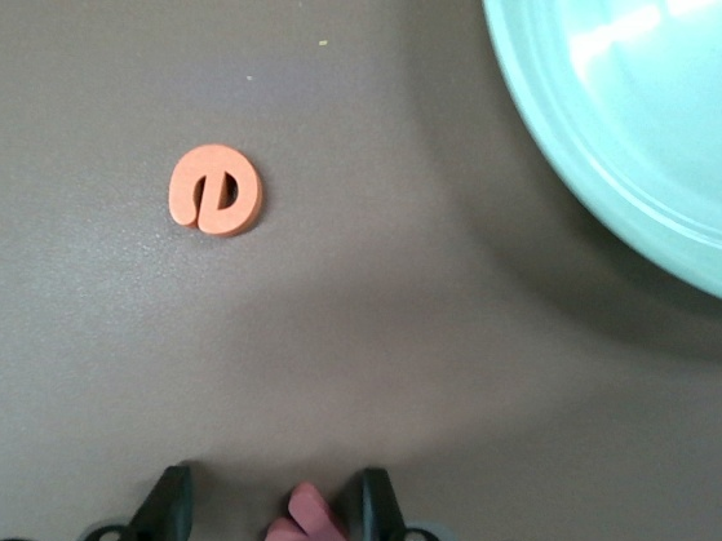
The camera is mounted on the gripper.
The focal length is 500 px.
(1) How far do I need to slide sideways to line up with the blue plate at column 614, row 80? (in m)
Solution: 0.091 right
